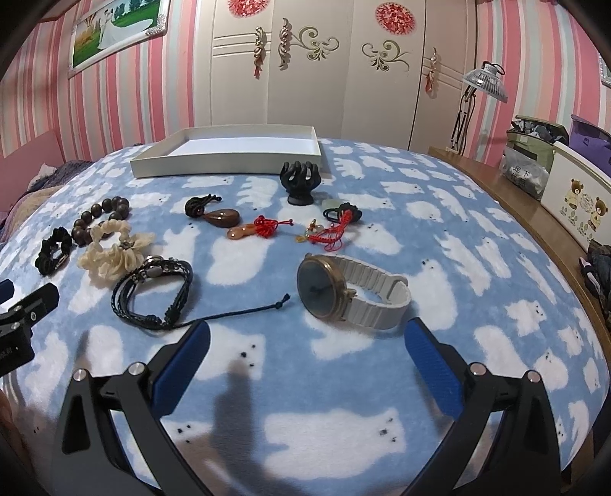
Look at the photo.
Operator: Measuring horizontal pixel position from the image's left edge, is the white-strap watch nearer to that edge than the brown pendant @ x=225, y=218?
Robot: no
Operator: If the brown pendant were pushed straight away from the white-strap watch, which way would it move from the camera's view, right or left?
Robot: left
